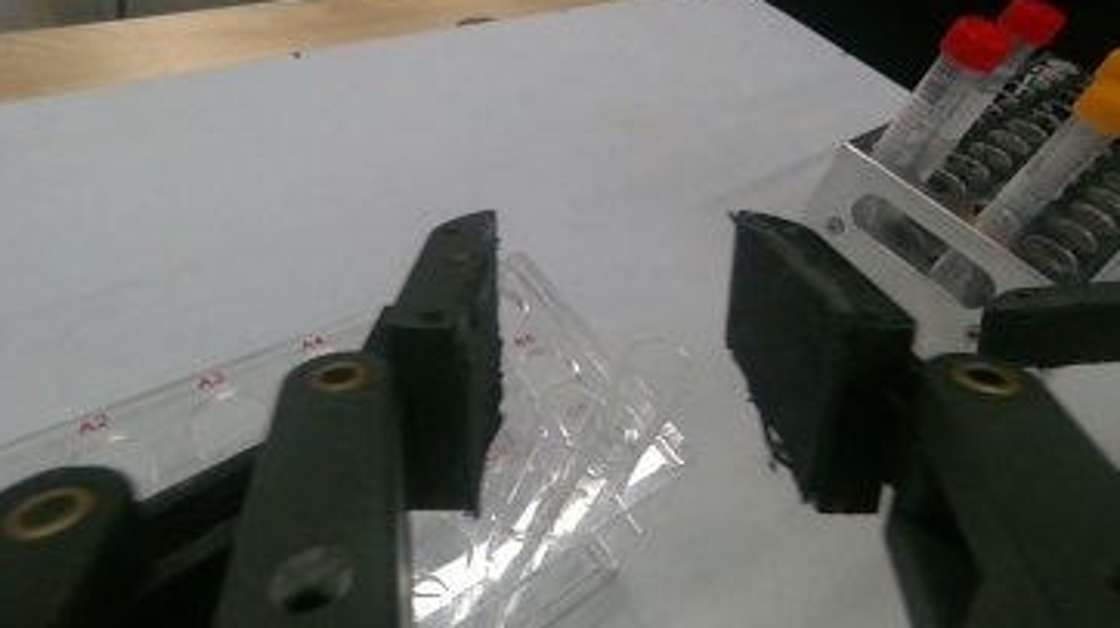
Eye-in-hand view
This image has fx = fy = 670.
**Not the length, the width: how wide is the red cap located at (979, 44)? Tell me briefly.**
Around 2.0cm, I'd say.

**What is the depth value of the test tube located at (945, 106)? Tell me briefly.**
Estimated at 26.3cm.

